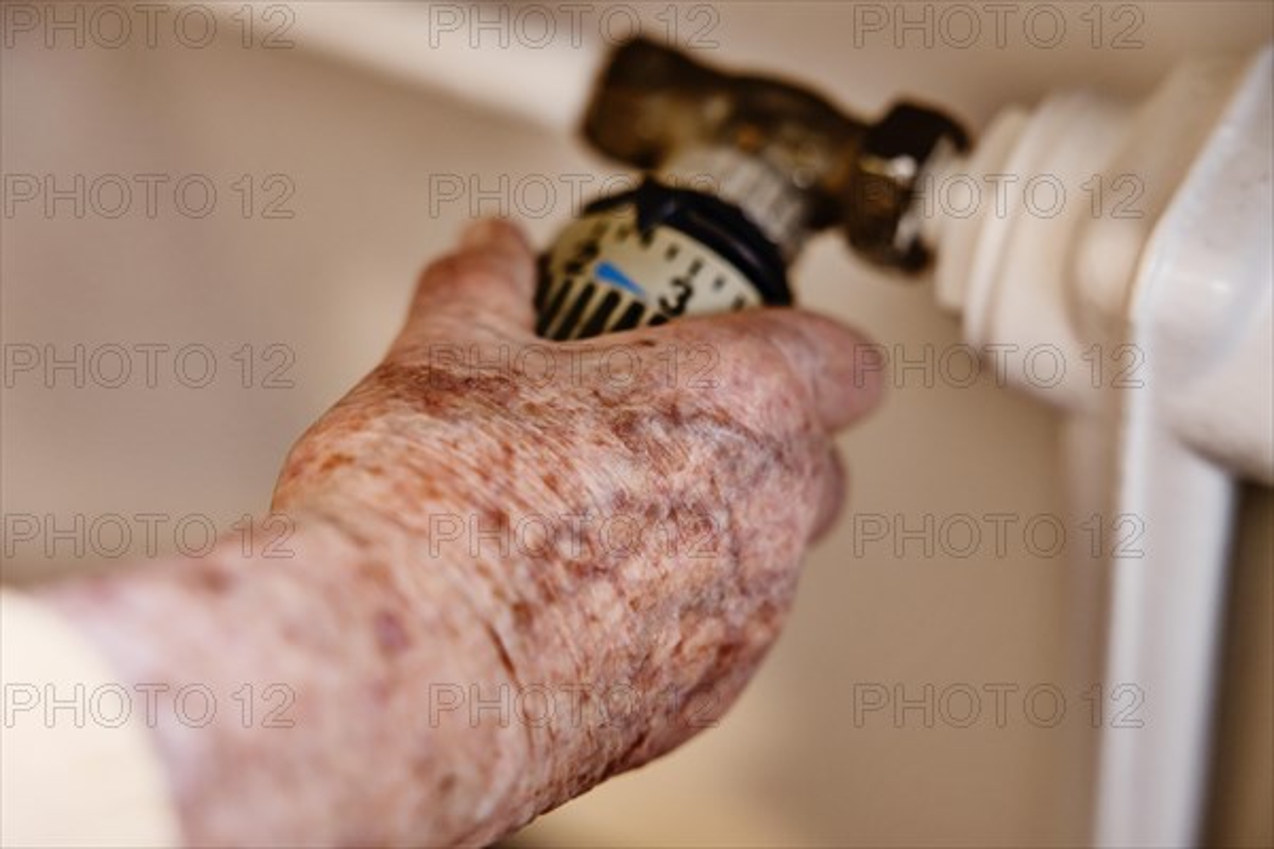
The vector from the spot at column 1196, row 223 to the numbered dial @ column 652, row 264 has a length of 104 mm.
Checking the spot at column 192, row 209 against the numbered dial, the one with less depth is the numbered dial.
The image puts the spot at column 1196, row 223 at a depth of 412 mm.
